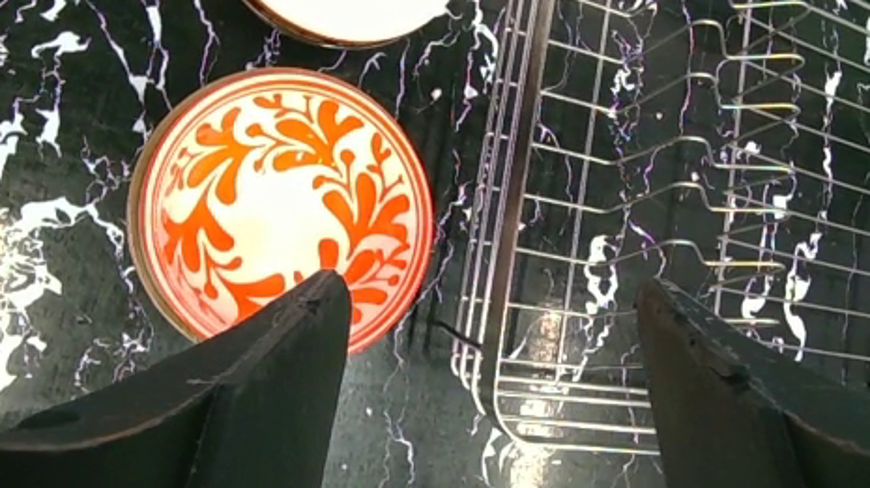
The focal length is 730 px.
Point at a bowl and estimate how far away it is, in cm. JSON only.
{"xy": [275, 178], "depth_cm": 32.2}
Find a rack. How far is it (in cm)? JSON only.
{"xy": [713, 122], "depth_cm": 49.9}
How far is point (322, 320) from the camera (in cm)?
12.5
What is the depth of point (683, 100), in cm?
48.8
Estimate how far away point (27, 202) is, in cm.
32.0
